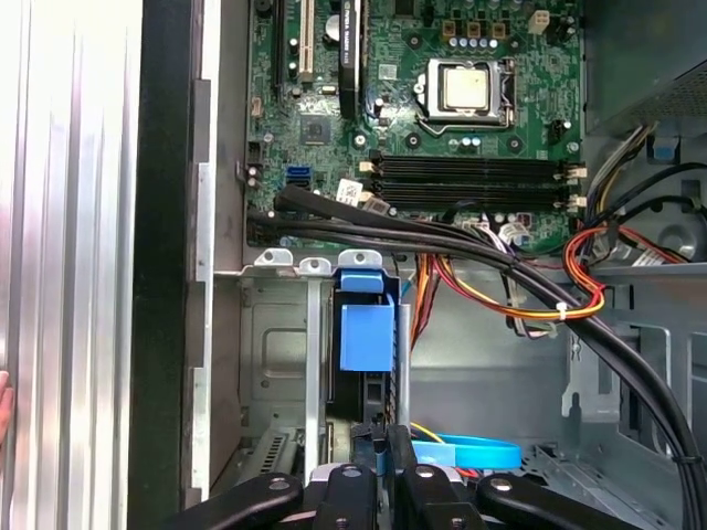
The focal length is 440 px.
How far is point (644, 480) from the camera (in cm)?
25.2
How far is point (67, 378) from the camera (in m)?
0.322
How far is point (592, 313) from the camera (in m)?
0.233
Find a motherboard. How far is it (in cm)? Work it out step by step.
Location: (396, 107)
Endpoints: (249, 125), (582, 125)
Size in pixels = 582 - 249 = 333 px
Real size: about 24.6 cm
Depth = focal length * real size / size in pixels = 440 * 24.6 / 333 = 32.5 cm
